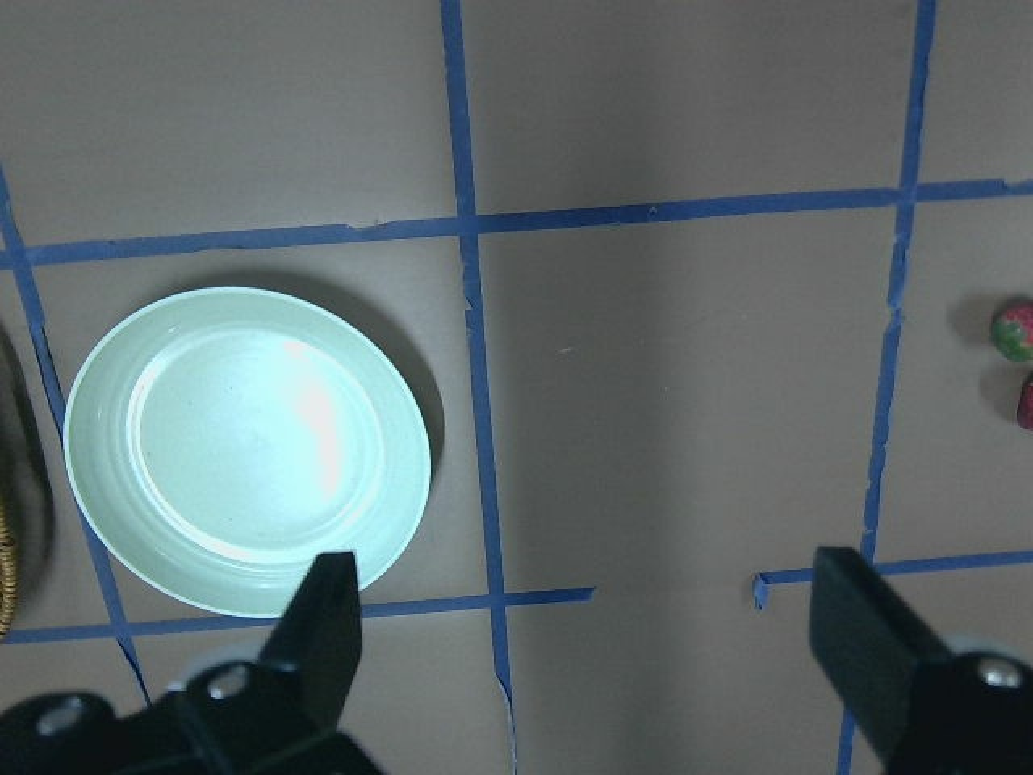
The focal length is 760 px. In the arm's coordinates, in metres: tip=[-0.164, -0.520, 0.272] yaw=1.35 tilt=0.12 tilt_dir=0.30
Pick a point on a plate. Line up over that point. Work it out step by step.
Plate: at (246, 436)
Going straight down, the gripper lands at: (529, 304)
Error right in the image ≈ -0.163 m
Error up in the image ≈ -0.070 m
Image right, in the arm's axes = (cos(yaw), sin(yaw)) = (cos(1.35), sin(1.35)) = (0.219, 0.976)
Image up, in the arm's axes = (-sin(yaw), cos(yaw)) = (-0.976, 0.219)
Move = error right × image right + error up × image up = -0.163 × (0.219, 0.976) + (-0.070) × (-0.976, 0.219) = (0.033, -0.174) m
New position = tip + move = (-0.164, -0.520) + (0.033, -0.174) = (-0.131, -0.694) m
Length of the move = √(0.033² + (-0.174)²) = 0.177 m
Lined up to begin with (within 0.02 m)? 0.177 ≥ 0.02, so no
